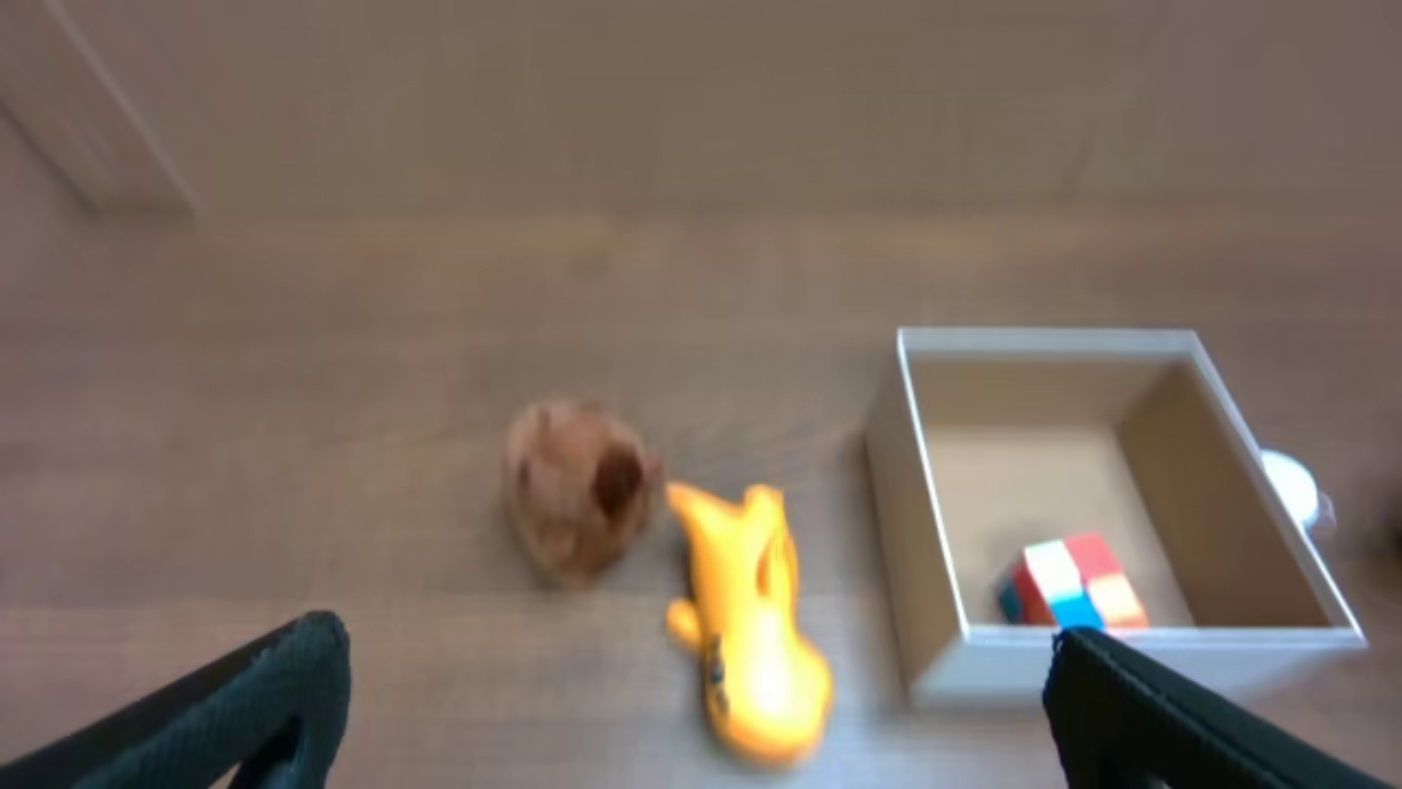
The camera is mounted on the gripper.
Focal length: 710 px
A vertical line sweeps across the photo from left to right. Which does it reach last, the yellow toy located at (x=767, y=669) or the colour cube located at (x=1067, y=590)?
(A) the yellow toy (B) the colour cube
B

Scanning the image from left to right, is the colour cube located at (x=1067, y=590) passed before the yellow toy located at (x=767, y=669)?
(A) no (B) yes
A

